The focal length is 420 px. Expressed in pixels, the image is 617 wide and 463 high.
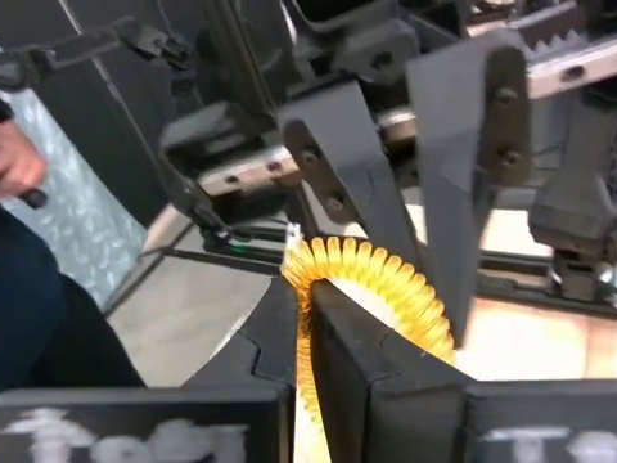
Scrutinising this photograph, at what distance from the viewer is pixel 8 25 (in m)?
1.790

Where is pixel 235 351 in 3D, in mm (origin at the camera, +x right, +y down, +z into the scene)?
(-12, 19, 66)

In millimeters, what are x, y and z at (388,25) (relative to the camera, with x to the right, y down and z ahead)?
(25, -66, 134)

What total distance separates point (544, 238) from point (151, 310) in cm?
206.9

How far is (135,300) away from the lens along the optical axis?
229.3 centimetres

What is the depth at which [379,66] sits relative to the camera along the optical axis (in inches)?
5.35

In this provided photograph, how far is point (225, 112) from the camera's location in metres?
0.167

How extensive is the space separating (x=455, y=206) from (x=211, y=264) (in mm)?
2311

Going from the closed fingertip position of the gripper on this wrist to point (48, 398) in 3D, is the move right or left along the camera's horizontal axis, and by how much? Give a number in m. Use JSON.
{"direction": "left", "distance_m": 0.021}

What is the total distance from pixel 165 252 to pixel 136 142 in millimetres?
747

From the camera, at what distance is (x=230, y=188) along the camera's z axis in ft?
0.577

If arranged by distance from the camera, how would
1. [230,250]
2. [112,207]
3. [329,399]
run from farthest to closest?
[112,207] → [230,250] → [329,399]

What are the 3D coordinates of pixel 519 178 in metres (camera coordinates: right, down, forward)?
(0.068, -0.017, 0.142)

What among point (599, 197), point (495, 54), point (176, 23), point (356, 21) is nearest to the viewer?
point (495, 54)

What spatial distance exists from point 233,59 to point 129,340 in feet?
6.256

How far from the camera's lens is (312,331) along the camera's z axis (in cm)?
9.3

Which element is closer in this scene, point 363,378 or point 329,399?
point 363,378

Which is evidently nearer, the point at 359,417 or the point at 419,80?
the point at 359,417

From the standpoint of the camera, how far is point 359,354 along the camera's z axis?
68mm

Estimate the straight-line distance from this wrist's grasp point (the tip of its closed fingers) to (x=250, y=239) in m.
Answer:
0.740

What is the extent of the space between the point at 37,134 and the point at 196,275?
1098mm

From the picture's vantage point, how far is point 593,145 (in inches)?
16.59

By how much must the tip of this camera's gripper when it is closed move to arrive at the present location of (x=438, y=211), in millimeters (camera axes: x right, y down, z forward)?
(36, -23, 9)

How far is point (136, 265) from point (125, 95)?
1.071 meters

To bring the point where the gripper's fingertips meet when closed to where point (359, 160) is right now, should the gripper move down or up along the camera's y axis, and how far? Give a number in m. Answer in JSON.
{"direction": "up", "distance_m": 0.040}

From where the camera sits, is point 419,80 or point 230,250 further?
point 230,250

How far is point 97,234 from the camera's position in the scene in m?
2.301
